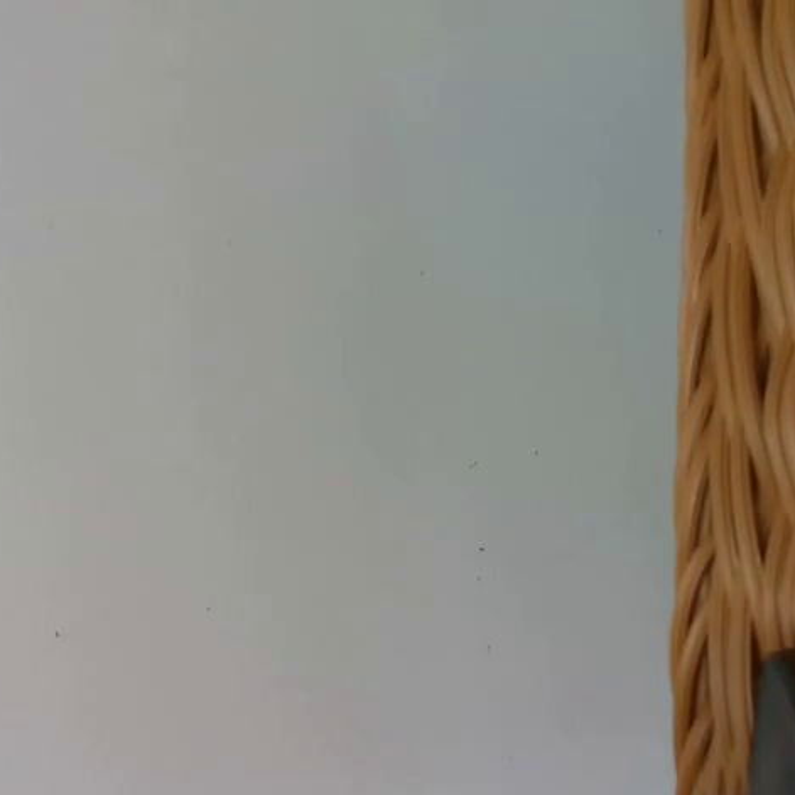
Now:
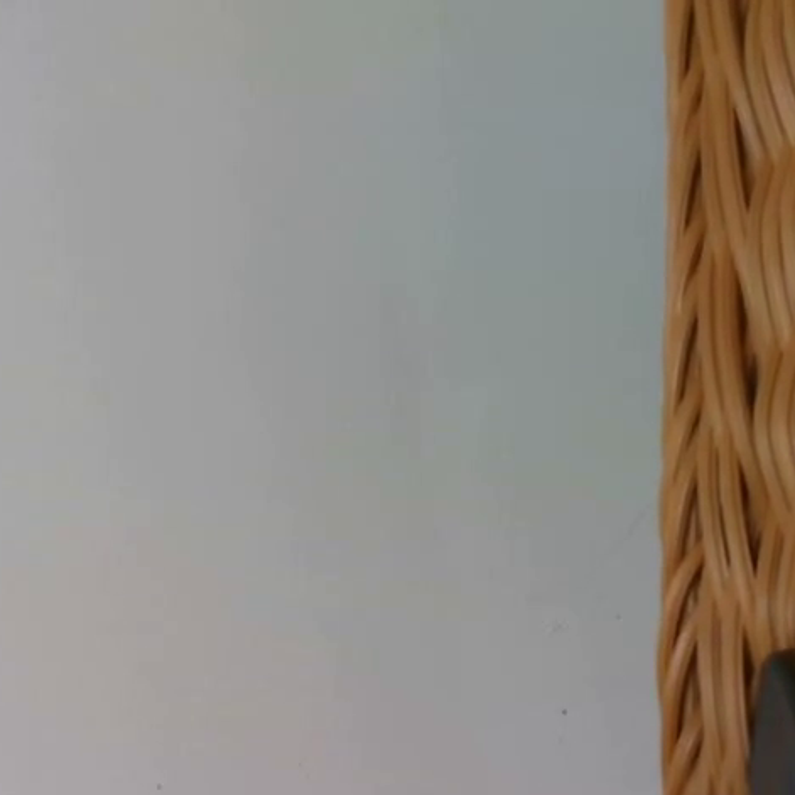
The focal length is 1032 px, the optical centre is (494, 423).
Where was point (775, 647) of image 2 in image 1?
moved
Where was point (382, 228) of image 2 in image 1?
[265, 31]
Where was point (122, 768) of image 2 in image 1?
[8, 616]
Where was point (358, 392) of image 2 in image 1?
[246, 216]
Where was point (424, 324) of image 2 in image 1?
[316, 141]
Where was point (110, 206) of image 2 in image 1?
out of view
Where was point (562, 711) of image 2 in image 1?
[475, 545]
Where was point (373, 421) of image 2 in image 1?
[264, 247]
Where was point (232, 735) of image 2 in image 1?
[126, 578]
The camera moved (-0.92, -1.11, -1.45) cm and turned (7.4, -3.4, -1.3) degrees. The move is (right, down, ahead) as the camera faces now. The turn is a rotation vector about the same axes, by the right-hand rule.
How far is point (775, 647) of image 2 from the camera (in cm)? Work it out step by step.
Match in image 1: it moved, so can't triangulate
Depth ≈ 12.1 cm
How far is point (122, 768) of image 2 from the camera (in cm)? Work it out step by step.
Match in image 1: (8, 616)
Lens distortion: small
Without the rotation = (8, 616) rotated by (-7.4, 3.4, 1.3) degrees = (61, 740)
Parallax in x = 61 - 122 = -61 px
Pixels from centre = 61 - 494 = -433 px
Depth = (focal length × move right - pixels from centre × move ahead) / parallax = (1032 × (-0.92) - (-433) × (-1.45)) / (-61) = (-949.44 - 627.85) / (-61) = -1577.29 / (-61) = 25.9 cm
